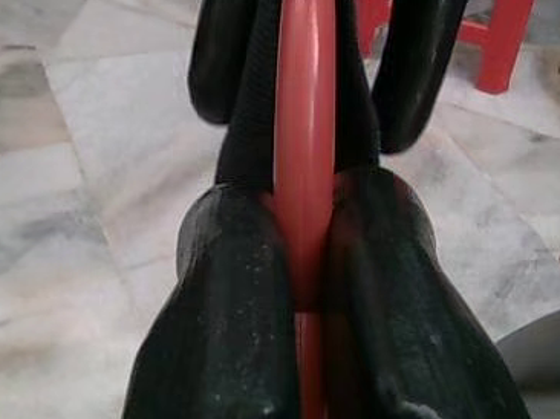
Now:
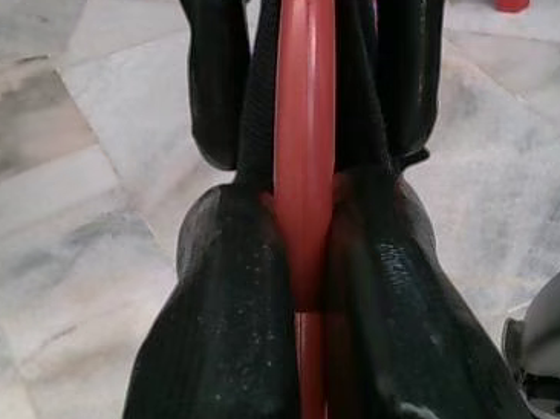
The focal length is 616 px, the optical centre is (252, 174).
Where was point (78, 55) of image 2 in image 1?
[67, 53]
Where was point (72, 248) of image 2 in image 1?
[23, 241]
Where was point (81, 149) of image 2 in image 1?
[52, 144]
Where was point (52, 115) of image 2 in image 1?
[29, 105]
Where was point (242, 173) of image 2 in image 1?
on the gripper
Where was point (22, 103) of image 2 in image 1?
[0, 87]
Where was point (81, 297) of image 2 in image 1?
[22, 291]
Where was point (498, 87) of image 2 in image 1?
[466, 161]
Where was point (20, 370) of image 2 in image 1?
out of view
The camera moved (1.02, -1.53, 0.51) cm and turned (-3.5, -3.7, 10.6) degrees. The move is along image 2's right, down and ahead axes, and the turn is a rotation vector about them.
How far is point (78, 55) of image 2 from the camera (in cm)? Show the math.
Same point in image 1: (67, 53)
Lens distortion: small
Without the rotation = (67, 53) rotated by (3.5, 3.7, -10.6) degrees = (85, 49)
Disparity in x = 85 − 78 = 7 px, too small to triangulate
Depth ≈ 123.1 cm
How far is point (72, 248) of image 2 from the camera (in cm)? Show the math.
Same point in image 1: (23, 241)
Lens distortion: small
Without the rotation = (23, 241) rotated by (3.5, 3.7, -10.6) degrees = (81, 239)
Disparity in x = 81 − 72 = 9 px, too small to triangulate
Depth ≈ 97.9 cm
